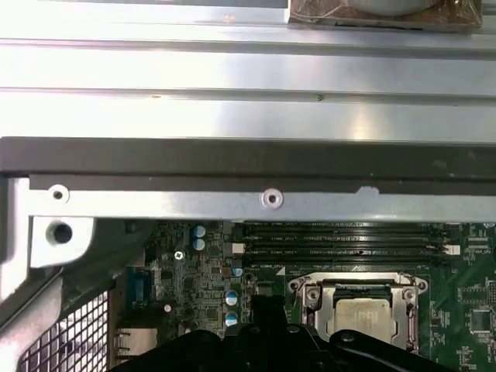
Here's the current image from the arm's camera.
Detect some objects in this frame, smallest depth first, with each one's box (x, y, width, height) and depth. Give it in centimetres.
1. green motherboard: [128, 222, 368, 150], 22.3 cm
2. brown cardboard box: [289, 0, 193, 33], 25.0 cm

